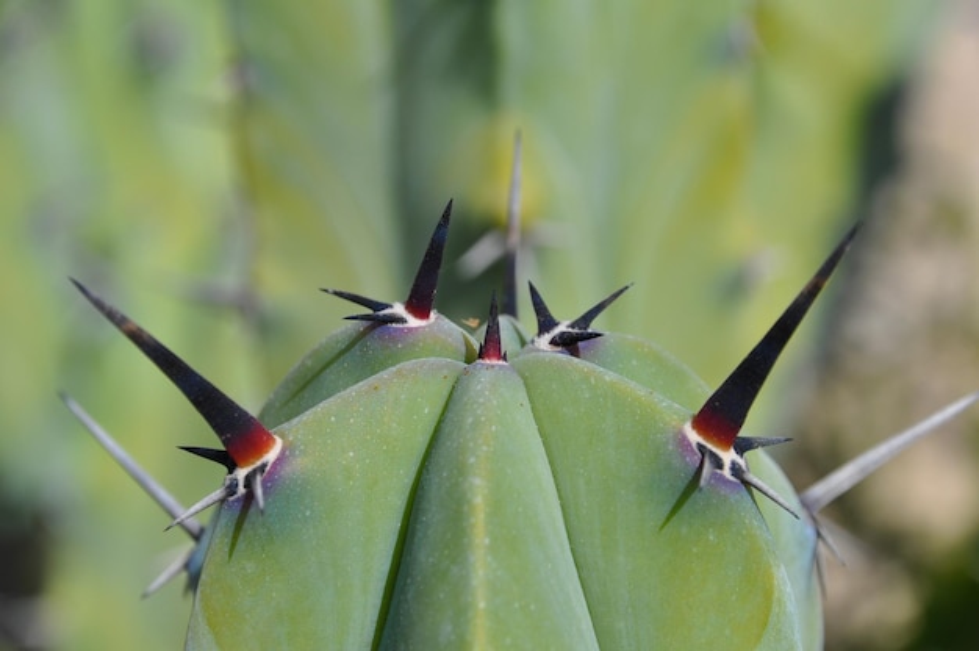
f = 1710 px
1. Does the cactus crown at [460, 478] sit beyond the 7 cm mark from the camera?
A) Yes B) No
A
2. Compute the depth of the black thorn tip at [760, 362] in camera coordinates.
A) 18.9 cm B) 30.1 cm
A
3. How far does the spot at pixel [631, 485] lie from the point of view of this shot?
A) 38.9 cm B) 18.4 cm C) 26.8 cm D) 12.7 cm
B
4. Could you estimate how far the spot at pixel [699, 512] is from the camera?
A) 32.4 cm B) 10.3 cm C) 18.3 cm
C
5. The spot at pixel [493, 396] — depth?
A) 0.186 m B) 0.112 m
A
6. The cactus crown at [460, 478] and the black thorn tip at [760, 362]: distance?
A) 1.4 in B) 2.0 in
A
